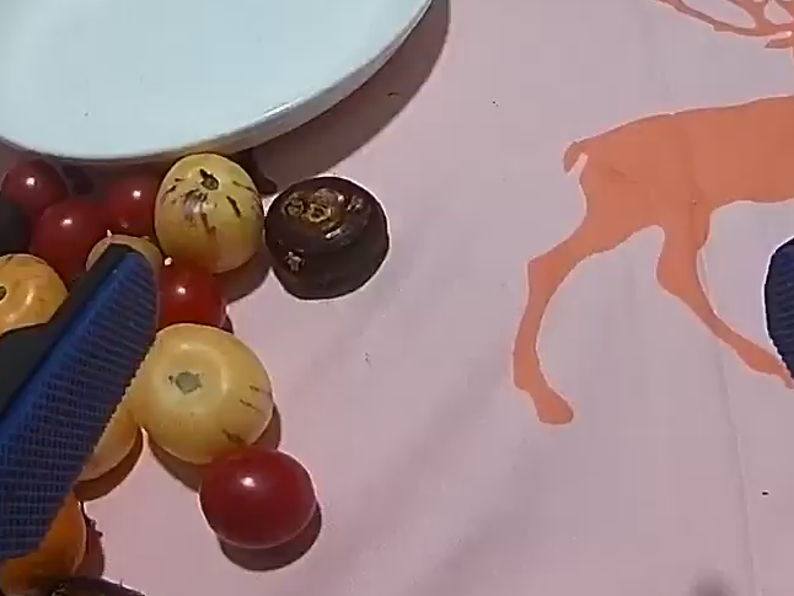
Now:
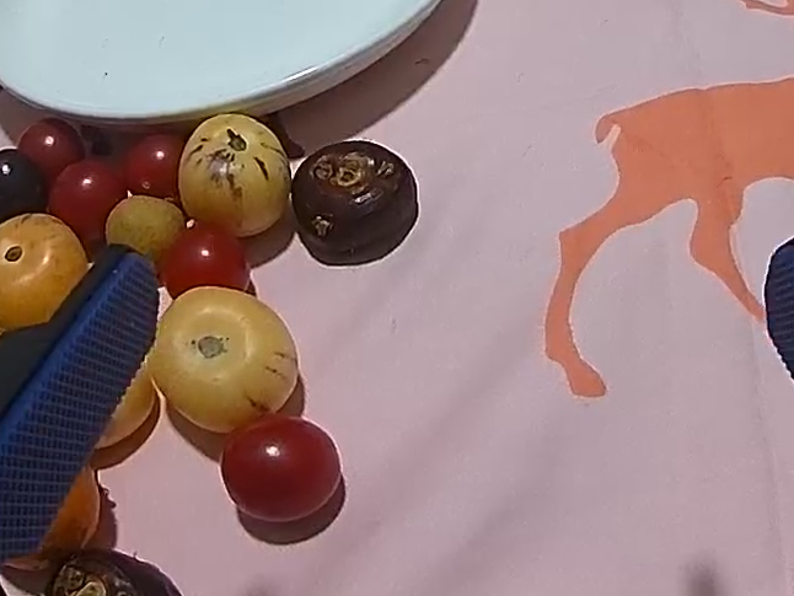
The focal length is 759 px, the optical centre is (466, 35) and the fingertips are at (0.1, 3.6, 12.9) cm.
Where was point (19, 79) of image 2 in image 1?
[0, 120]
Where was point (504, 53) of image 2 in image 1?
[474, 84]
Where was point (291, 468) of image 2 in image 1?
[268, 498]
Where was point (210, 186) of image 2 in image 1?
[185, 225]
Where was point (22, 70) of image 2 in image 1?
[3, 111]
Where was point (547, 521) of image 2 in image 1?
[521, 544]
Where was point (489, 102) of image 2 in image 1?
[459, 134]
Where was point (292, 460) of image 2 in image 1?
[268, 490]
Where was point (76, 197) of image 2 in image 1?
[58, 237]
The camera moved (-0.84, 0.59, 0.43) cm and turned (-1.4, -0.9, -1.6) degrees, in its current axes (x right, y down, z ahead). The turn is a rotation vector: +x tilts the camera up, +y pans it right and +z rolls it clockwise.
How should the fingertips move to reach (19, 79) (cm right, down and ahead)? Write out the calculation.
In image 1: (0, 120)
Lens distortion: too large to triangulate
Estimated depth ~ 28.5 cm
Right of the camera ~ -19.3 cm
Down from the camera ~ 1.9 cm
Offset = (right, down, depth) - fingertips = (-19.3, 1.9, 28.5) - (0.1, 3.6, 12.9) = (-19.4, -1.7, 15.6) cm
Would the fingertips close on that exact spot? no
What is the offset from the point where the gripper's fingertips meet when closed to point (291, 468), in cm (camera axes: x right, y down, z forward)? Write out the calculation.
In image 1: (268, 498)
Lens distortion: too large to triangulate
Estimated depth ~ 16.2 cm
Right of the camera ~ -4.3 cm
Down from the camera ~ 10.7 cm
Offset = (right, down, depth) - fingertips = (-4.3, 10.7, 16.2) - (0.1, 3.6, 12.9) = (-4.4, 7.1, 3.3) cm
Would the fingertips close on that exact spot? no
